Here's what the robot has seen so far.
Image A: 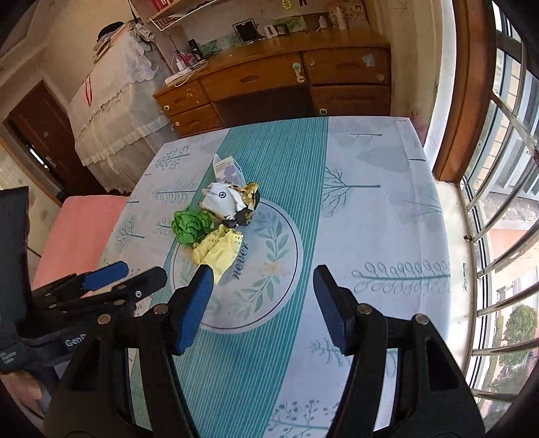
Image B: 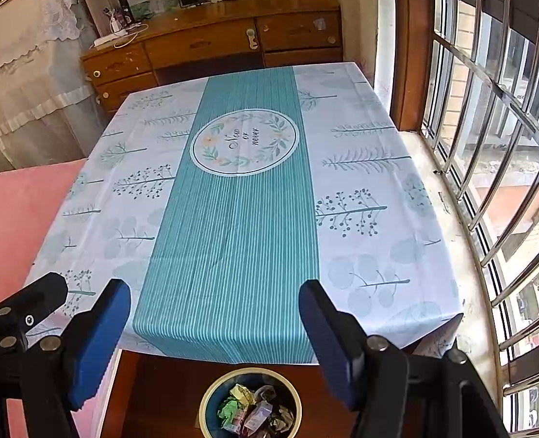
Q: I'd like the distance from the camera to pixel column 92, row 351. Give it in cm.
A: approximately 7.6 centimetres
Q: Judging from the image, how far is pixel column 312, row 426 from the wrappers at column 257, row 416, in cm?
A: approximately 20.2 centimetres
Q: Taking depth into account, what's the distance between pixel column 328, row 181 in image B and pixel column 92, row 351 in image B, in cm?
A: approximately 41.4 centimetres
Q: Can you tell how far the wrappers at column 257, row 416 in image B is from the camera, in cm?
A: approximately 67.5 centimetres
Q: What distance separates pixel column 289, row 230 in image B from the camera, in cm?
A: approximately 40.5 centimetres
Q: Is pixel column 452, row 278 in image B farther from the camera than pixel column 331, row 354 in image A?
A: yes
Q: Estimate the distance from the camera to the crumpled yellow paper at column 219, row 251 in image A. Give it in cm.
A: approximately 24.5 centimetres
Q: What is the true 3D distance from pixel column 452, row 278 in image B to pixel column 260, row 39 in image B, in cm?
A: approximately 109.1 centimetres
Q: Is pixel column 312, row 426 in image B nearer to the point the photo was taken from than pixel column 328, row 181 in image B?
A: no
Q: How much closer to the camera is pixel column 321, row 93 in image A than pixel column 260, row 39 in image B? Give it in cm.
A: 31.6 centimetres
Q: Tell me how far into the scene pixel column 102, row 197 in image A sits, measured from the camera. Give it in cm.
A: approximately 86.5 centimetres
